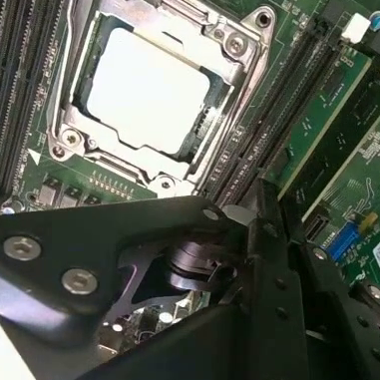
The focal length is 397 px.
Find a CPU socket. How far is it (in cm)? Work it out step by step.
Location: (149, 88)
Edge pixels: (59, 69), (243, 107)
Size in the image = √((243 - 59)² + (107 - 69)²) = 188 px
Physical size ≈ 7.8 cm
Distance from the camera = focal length · physical size / size in the image = 397 · 7.8 / 188 = 16.5 cm
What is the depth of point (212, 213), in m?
0.125
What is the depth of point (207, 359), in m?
0.074
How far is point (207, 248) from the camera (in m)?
0.115
